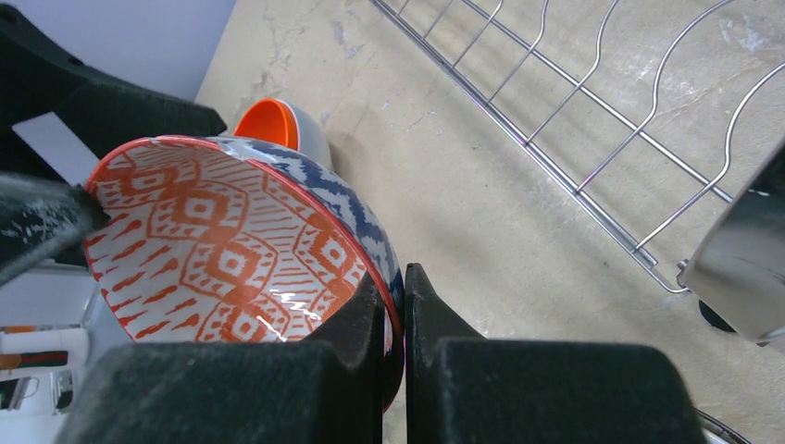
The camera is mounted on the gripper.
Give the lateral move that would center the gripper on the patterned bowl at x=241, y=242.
6.2 centimetres left.

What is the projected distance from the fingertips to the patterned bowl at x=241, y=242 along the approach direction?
1.5 centimetres.

